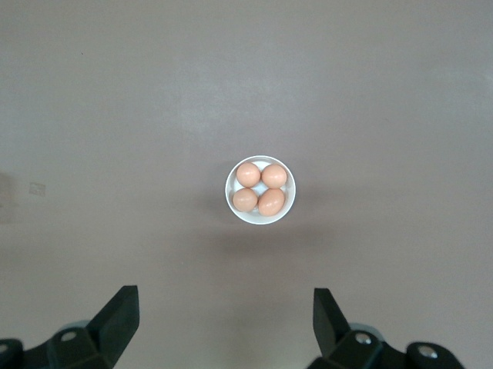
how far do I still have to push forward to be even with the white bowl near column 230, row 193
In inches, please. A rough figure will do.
14 in
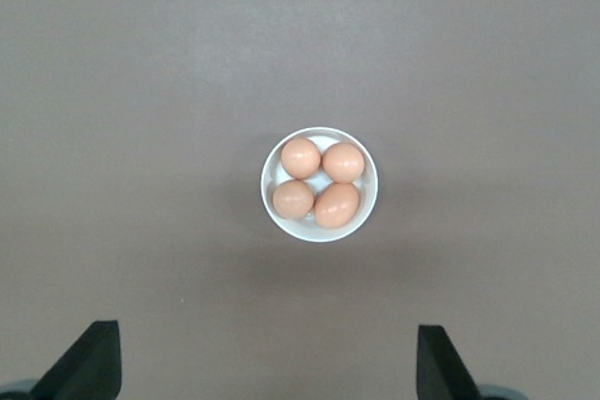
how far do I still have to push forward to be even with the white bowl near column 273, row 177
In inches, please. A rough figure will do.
15 in
